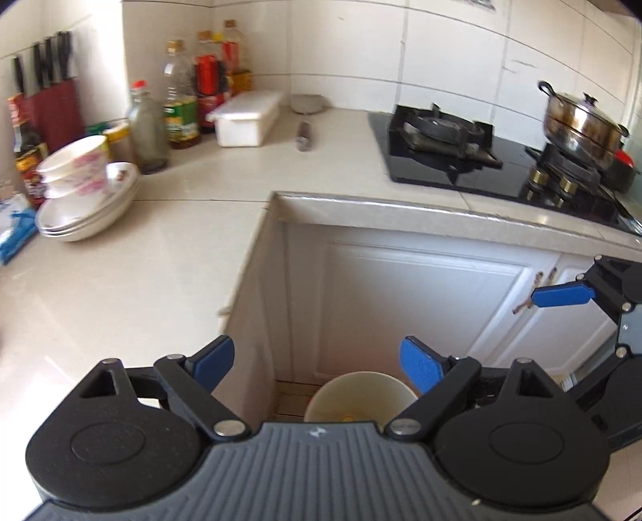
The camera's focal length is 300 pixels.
Given 190cm, is the spot at pixel <291, 384> nearer the camera than that?
Yes
What depth would a depth sensor at the camera report for the spot at pixel <86, 326> in cm?
23.1cm
Do you think the spot at pixel <188, 131> or the spot at pixel <490, 393> is closer to the camera?
The spot at pixel <490, 393>
camera-to-spot at pixel <506, 76> minus camera-to-spot at pixel <154, 44> in cm?
23.6cm
Is the spot at pixel <214, 335> at less than 14cm from the camera?
No
